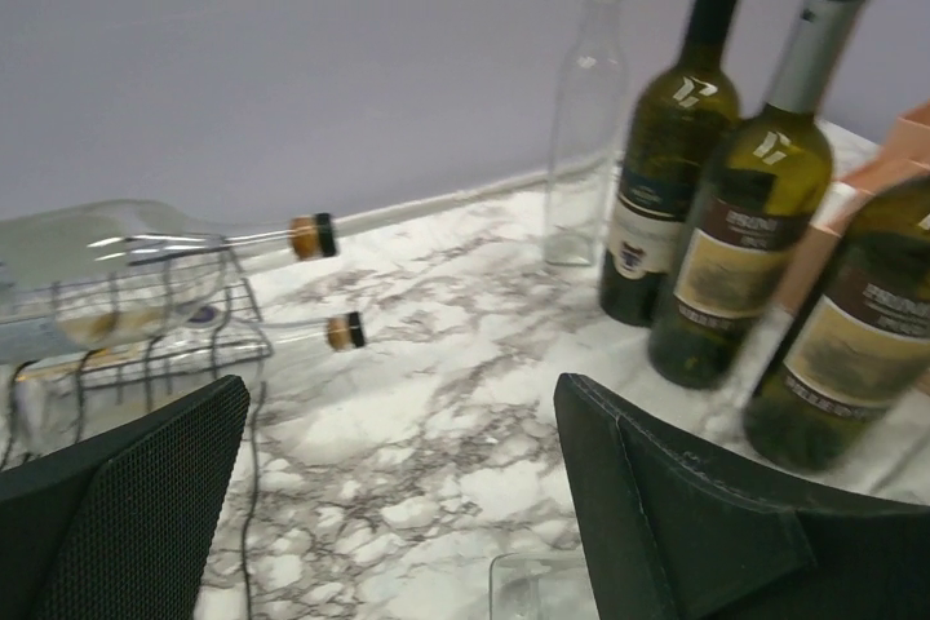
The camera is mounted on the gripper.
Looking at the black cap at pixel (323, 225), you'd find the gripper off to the right in this shot.
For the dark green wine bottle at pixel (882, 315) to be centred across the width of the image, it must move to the left.
